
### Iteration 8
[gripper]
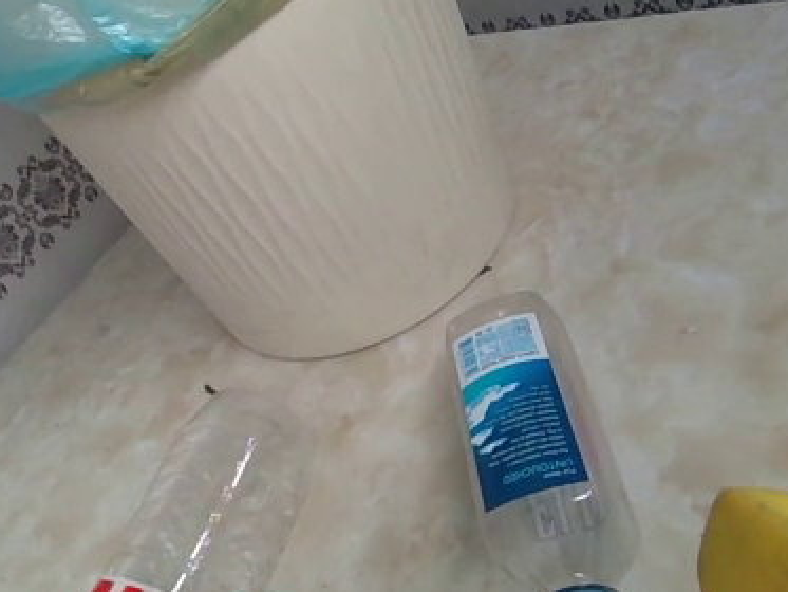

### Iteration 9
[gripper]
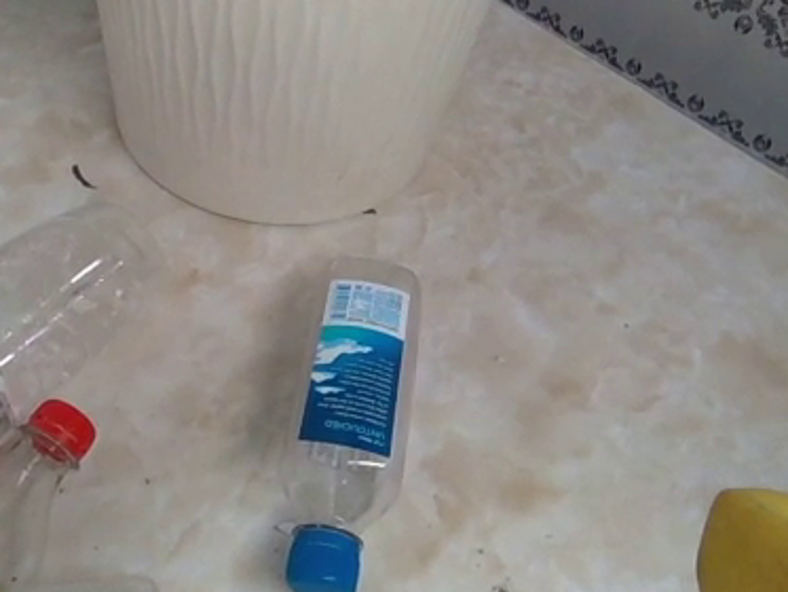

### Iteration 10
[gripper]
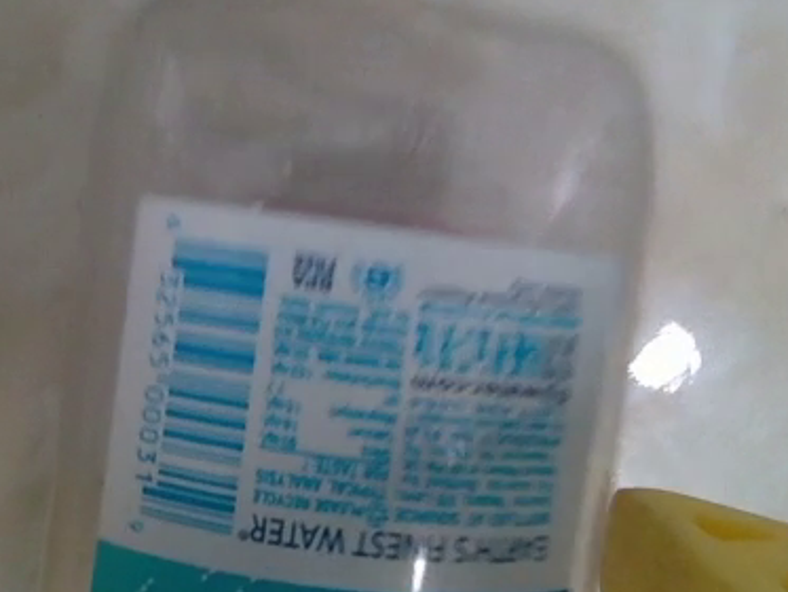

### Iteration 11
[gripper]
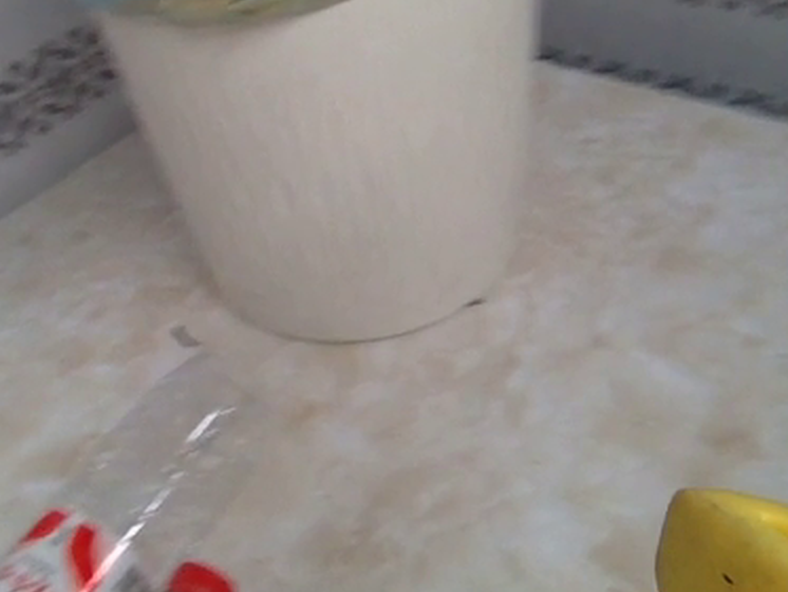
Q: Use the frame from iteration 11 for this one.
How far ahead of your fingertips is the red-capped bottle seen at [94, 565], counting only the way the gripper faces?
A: 7 inches
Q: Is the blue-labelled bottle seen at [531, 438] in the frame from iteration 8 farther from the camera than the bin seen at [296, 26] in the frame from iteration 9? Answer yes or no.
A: no
